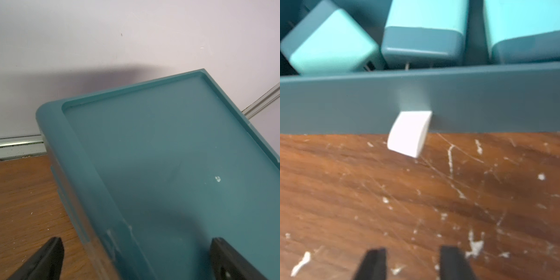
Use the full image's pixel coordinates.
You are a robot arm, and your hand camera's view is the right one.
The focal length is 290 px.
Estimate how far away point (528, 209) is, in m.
0.139
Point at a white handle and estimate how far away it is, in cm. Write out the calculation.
Location: (408, 133)
Opposite edges: (402, 153), (415, 110)
Apparent span = sqrt((415 - 402)**2 + (153 - 110)**2) = 45 px
Real span ~ 1.8 cm
Depth = focal length * real span / apparent span = 290 * 1.8 / 45 = 11.6 cm
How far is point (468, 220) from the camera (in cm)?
14.2
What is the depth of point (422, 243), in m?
0.143
